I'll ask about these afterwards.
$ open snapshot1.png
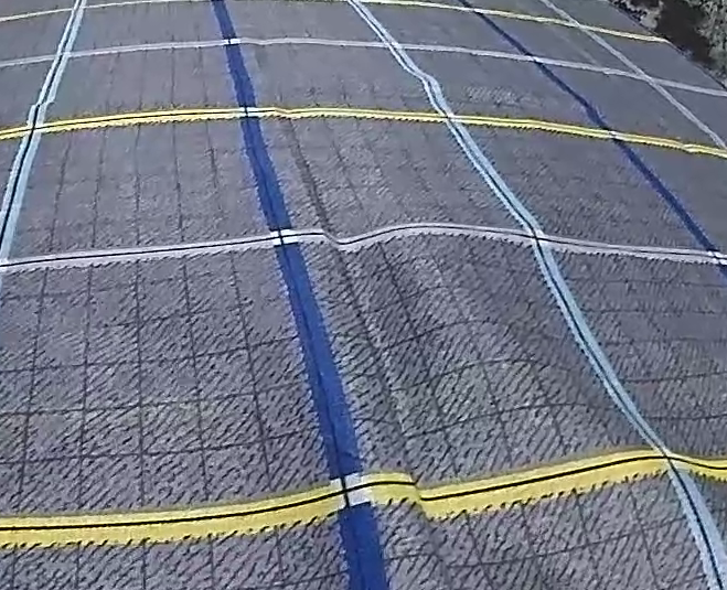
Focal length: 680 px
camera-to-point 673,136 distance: 39.6 cm.
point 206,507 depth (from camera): 15.8 cm.
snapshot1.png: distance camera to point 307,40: 41.8 cm.
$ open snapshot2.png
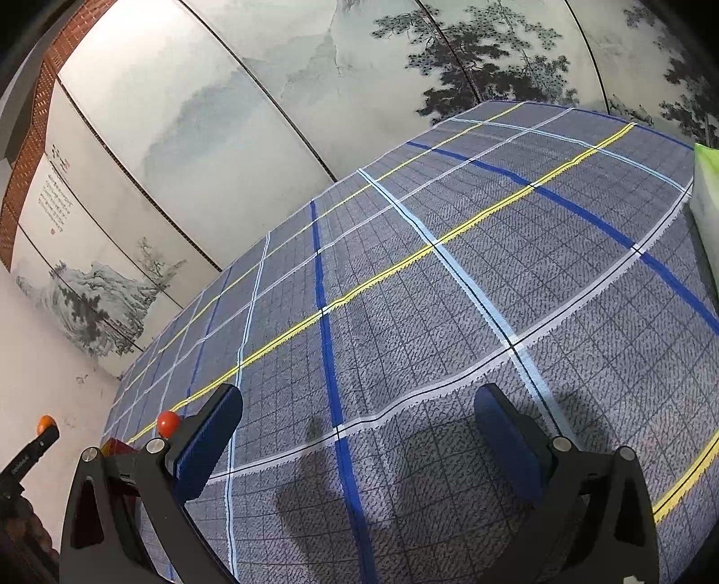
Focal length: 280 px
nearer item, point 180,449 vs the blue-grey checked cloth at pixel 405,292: Point 180,449.
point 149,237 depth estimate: 82.6 cm.
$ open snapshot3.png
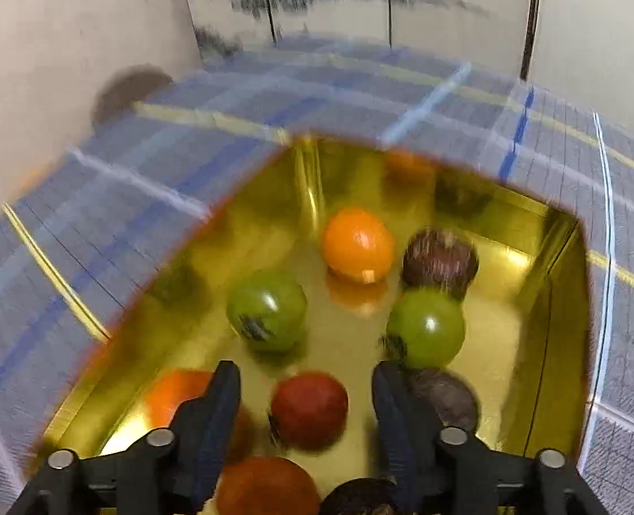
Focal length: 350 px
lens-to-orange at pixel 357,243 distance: 17.4 cm.
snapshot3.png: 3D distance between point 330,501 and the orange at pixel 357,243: 11.8 cm.
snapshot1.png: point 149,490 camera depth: 16.0 cm.
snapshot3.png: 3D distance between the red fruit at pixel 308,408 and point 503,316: 11.8 cm.
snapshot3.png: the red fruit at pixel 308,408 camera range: 12.1 cm.
